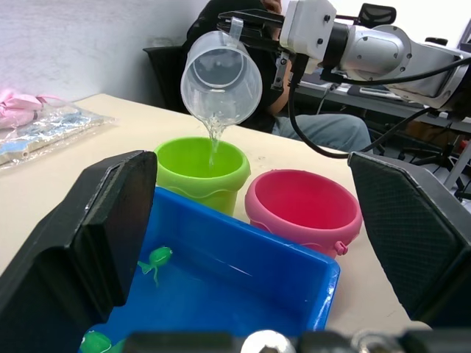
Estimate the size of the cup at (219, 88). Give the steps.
True size ≈ 9.4 cm
Endpoints: (212, 119), (233, 39)
Apparent size = √((233 - 212)² + (119 - 39)²) = 83 px
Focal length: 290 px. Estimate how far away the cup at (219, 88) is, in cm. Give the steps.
Distance = focal length · true size / apparent size = 290 · 9.4 / 83 = 32.8 cm
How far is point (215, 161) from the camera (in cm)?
36.4
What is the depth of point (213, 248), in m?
0.271
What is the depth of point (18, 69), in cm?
62.9
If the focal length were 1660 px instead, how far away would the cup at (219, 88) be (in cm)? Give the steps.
Distance = focal length · true size / apparent size = 1660 · 9.4 / 83 = 188.0 cm
